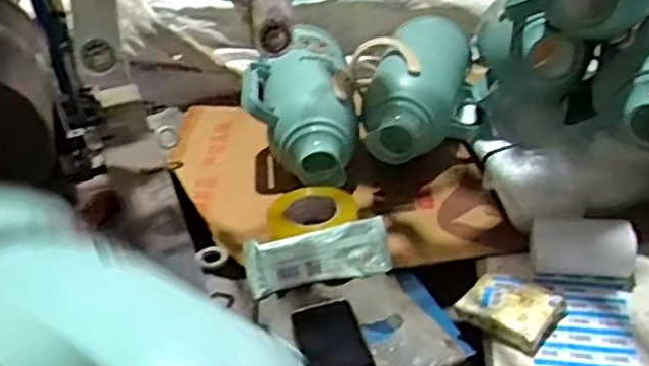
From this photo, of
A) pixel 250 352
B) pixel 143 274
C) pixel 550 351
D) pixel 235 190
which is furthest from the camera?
pixel 235 190

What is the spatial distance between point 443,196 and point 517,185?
6.34 inches

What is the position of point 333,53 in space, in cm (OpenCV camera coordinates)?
(1.6, -23.4, 123.7)

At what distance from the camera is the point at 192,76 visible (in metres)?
1.464

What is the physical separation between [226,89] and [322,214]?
55.8cm

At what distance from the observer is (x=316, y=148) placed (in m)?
1.042

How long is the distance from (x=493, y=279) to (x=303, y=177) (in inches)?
13.85

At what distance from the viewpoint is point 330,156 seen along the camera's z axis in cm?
103.5

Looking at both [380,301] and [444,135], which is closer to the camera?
[380,301]

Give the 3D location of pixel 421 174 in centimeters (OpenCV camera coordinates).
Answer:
(16.9, -1.4, 119.2)

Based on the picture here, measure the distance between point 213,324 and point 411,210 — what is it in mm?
698

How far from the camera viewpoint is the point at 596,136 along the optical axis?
0.949m

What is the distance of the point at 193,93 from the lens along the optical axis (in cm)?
149.2

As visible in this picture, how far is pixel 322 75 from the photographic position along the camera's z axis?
113.2cm

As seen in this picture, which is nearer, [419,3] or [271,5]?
[271,5]

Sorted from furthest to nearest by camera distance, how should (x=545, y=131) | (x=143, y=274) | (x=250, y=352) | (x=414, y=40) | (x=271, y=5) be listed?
1. (x=414, y=40)
2. (x=545, y=131)
3. (x=271, y=5)
4. (x=143, y=274)
5. (x=250, y=352)

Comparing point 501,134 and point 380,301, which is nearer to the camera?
point 380,301

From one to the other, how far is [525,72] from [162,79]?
0.812 meters

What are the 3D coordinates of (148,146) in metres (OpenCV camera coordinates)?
(-0.254, -0.053, 0.991)

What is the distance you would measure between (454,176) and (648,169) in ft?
0.959

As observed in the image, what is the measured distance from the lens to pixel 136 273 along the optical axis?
392mm

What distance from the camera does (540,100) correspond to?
102.8 cm

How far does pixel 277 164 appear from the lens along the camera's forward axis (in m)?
1.140
